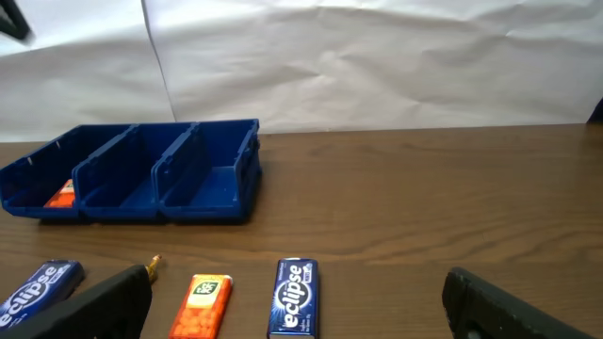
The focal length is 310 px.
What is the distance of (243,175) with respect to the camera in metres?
0.377

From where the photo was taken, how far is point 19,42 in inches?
21.87

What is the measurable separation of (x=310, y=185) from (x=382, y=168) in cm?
12.1

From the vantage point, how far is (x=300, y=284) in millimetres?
270

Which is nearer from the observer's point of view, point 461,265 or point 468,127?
point 461,265

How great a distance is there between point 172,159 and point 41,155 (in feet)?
0.643

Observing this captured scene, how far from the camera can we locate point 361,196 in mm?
423

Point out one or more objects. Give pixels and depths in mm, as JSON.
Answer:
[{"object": "blue pack", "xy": [293, 300], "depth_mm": 256}]

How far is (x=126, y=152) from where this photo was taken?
0.447m

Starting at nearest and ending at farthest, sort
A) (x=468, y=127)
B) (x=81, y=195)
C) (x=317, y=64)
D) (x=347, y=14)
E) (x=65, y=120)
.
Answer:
(x=81, y=195), (x=347, y=14), (x=317, y=64), (x=468, y=127), (x=65, y=120)

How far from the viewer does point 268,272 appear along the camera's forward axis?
31.6 centimetres

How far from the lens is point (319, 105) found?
0.579 metres

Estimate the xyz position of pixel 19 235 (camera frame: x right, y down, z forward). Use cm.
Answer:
(-35.6, 8.1, 38.9)

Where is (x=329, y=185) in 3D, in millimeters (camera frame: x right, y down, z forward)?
(43, 20, 448)

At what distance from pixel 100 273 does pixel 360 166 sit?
14.54 inches

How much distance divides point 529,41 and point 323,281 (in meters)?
0.517

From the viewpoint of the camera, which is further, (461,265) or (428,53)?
(428,53)

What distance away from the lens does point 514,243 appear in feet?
1.093
